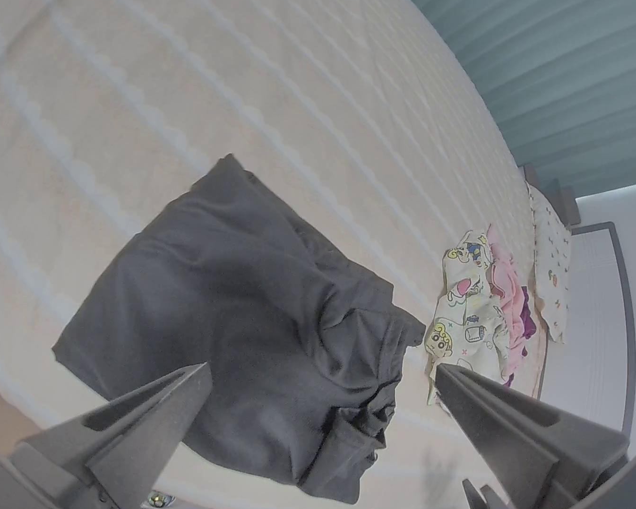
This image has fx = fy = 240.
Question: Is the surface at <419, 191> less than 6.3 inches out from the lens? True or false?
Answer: False

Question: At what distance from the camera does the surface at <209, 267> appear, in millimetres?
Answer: 163 millimetres from the camera.

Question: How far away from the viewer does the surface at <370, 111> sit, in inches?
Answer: Its depth is about 12.9 inches.

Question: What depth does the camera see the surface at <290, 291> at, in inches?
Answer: 7.6 inches, roughly.

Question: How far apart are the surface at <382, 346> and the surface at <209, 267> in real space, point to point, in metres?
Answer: Estimated: 0.191 metres.

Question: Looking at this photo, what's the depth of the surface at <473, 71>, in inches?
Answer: Its depth is about 39.2 inches.

